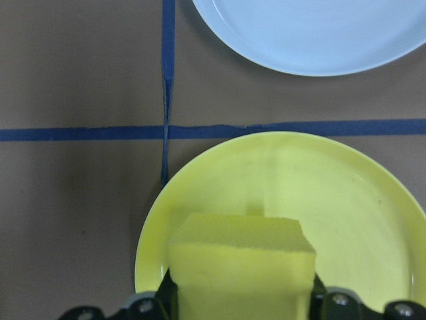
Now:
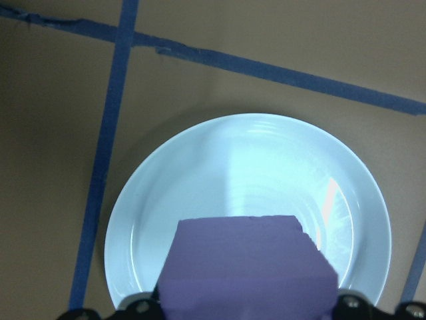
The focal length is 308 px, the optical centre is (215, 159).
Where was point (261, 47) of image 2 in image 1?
out of view
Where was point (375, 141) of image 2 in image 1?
out of view
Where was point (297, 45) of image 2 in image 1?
out of view
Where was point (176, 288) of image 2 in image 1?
moved
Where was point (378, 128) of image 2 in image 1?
out of view
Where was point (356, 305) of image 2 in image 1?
on the gripper
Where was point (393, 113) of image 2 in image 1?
out of view
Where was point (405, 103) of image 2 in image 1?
out of view
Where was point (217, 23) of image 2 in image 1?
out of view
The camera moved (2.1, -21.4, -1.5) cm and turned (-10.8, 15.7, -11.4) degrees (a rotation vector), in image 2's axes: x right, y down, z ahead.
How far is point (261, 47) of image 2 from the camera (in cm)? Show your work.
Same point in image 1: out of view, so can't triangulate
Estimated depth ~ 21.1 cm
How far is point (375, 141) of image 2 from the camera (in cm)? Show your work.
Same point in image 1: out of view, so can't triangulate
Estimated depth ~ 22.7 cm
